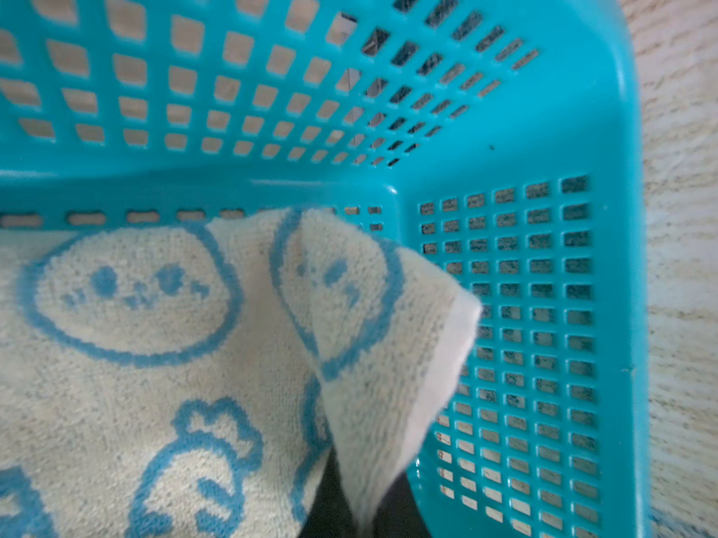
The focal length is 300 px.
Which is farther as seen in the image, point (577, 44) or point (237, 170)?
point (237, 170)

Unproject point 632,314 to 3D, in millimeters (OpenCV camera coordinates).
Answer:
(106, 16, 116)

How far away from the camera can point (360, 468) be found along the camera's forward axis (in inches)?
2.70

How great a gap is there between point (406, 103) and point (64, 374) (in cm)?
13.0

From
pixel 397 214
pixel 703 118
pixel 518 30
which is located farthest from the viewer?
pixel 397 214

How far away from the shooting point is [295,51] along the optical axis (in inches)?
3.00

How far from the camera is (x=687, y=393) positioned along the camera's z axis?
0.118 metres

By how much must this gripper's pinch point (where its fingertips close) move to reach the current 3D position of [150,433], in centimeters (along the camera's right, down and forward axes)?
(-6.5, -0.1, 0.1)

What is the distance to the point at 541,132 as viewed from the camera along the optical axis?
12.4cm

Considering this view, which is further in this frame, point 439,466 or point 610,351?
point 439,466

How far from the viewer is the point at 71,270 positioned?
87mm

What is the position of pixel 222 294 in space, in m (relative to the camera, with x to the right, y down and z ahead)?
(-0.048, 0.008, 0.108)

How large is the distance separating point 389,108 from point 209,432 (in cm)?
12.2

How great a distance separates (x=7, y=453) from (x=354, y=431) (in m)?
0.090

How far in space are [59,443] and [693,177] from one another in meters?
0.221

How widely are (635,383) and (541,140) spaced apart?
0.324 feet

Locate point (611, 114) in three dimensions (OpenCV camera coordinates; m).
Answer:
(0.093, -0.054, 0.110)

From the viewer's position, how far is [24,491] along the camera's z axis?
82 millimetres

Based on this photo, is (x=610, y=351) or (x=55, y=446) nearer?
(x=55, y=446)

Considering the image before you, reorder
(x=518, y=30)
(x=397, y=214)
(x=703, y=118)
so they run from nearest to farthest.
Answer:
(x=518, y=30) < (x=703, y=118) < (x=397, y=214)

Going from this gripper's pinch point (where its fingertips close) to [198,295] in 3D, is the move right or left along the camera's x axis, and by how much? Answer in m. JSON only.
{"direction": "left", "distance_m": 0.055}

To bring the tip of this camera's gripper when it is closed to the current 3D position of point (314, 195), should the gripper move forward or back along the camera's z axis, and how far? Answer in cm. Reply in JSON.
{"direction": "forward", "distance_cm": 5.2}

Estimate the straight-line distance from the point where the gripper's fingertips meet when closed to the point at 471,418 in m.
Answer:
0.099

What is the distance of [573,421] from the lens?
0.134 metres

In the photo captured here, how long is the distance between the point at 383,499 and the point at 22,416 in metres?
0.095

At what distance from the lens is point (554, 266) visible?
13.2 centimetres

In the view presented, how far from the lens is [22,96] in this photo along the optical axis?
2.80 inches
